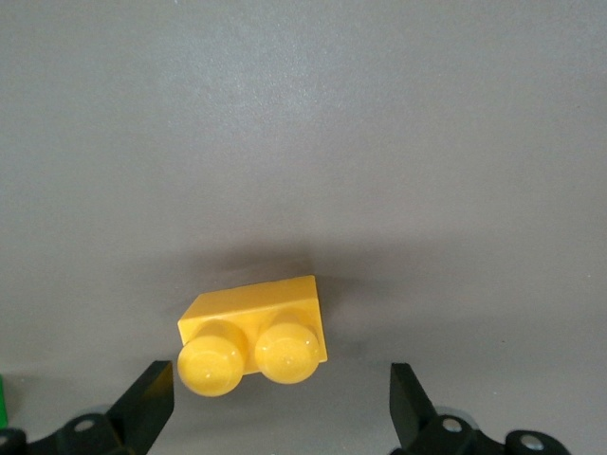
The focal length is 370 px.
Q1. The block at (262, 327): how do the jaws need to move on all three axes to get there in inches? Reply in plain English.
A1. The arm brings its fingertips to the block at (262, 327) by translating the gripper 0.3 inches to the left, 0.9 inches up and 0.3 inches back.

